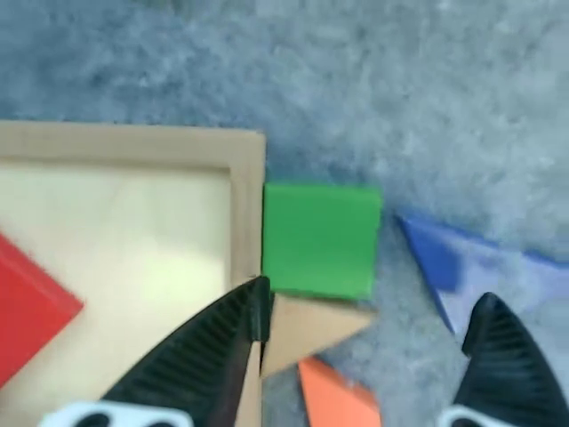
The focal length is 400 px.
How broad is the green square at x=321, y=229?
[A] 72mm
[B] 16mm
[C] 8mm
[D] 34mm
[D] 34mm
